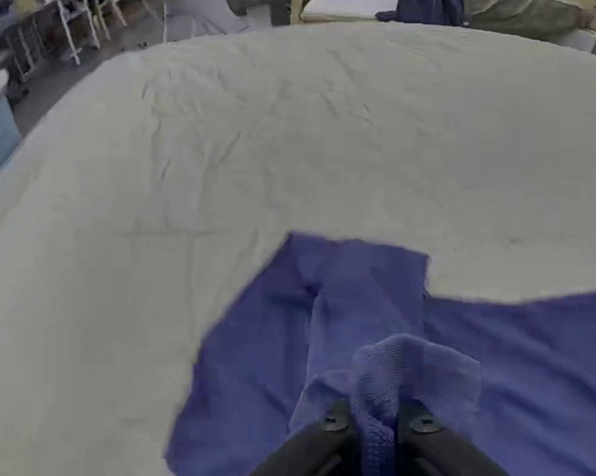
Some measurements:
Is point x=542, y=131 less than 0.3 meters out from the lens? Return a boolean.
False

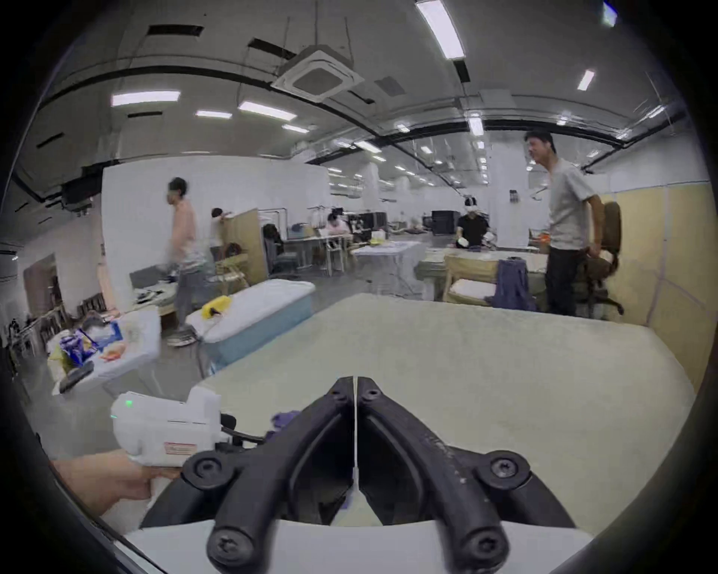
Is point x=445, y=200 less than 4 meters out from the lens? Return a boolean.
False

